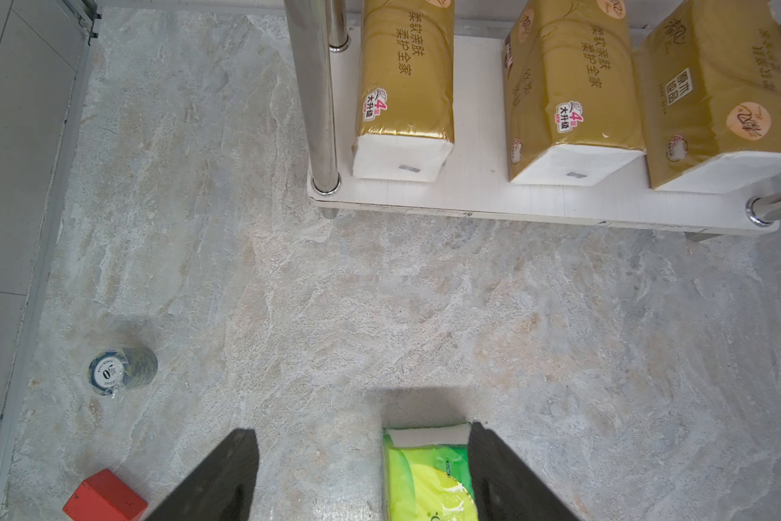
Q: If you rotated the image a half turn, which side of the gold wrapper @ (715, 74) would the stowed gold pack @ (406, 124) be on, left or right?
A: right
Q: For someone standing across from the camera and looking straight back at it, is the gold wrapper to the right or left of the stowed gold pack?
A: left
